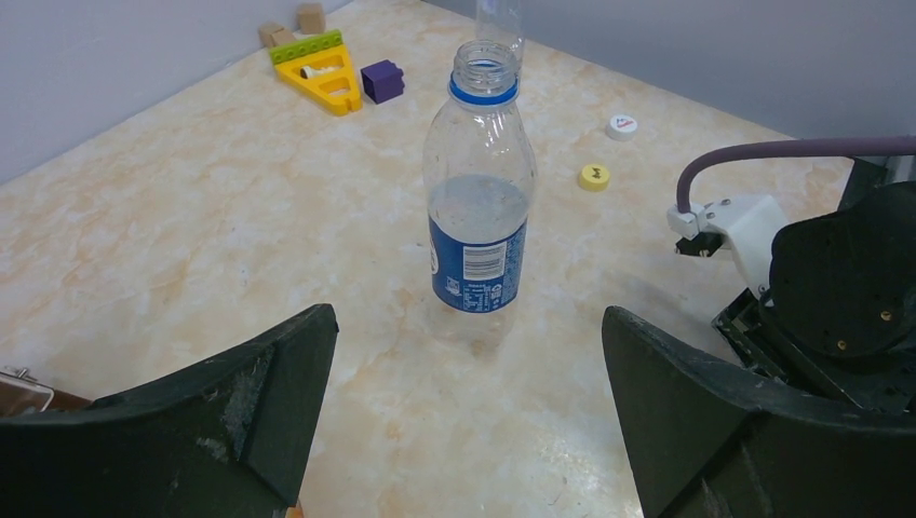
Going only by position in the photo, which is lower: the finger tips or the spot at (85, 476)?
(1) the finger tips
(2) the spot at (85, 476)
2
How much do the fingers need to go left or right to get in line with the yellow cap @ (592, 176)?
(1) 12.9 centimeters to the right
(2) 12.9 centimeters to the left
1
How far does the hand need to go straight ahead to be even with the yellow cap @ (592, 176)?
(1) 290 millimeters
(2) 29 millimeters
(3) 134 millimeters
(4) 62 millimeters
1
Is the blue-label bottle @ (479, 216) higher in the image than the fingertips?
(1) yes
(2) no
1
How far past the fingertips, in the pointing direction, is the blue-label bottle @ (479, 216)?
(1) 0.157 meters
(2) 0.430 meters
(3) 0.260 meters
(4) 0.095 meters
4
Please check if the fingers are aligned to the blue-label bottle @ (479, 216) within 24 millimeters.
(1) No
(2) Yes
1
